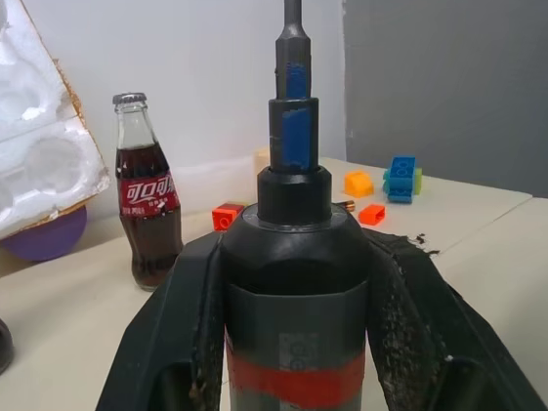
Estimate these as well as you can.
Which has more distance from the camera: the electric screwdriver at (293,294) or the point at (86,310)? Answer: point at (86,310)
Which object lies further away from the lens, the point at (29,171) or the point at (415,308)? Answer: point at (29,171)
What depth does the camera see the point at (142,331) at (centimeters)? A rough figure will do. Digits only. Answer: 6
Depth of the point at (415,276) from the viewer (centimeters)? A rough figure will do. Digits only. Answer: 7
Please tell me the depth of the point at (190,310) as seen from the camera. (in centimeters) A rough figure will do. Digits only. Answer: 7
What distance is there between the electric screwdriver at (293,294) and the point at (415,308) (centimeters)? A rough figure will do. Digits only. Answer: 2
